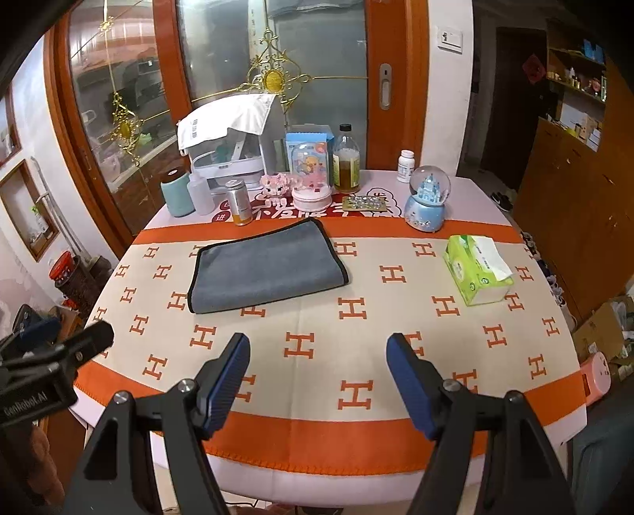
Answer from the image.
Work out how far the snow globe at <428, 198> is from the can at <239, 202>. A rough figure will do. Tell me briefly.
Answer: About 44 centimeters.
What's nearer the camera in this picture, the can at <239, 202> or the green tissue pack at <475, 269>? Tell me briefly.
Answer: It's the green tissue pack.
What depth does the camera see the snow globe at <428, 198> at? A rough figure will do. Tell me briefly.
Answer: 49 centimeters or so.
Check whether the distance from the camera to the spot at <265, 210> exceeds 30 centimeters. Write 1 for yes and 0 for no.
Answer: 1
Tell me the distance from the viewpoint to the spot at <298, 141>. A rough figure will do. Tell me briefly.
Answer: Its depth is about 59 centimeters.
Tell me how far into the scene the spot at <127, 201> sits, measured from the camera. A rough figure will do. Tell me briefly.
Answer: About 96 centimeters from the camera.
Camera-wise, the spot at <358, 200> or the spot at <239, 457>, which is closer? Tell me briefly.
Answer: Going with the spot at <239, 457>.
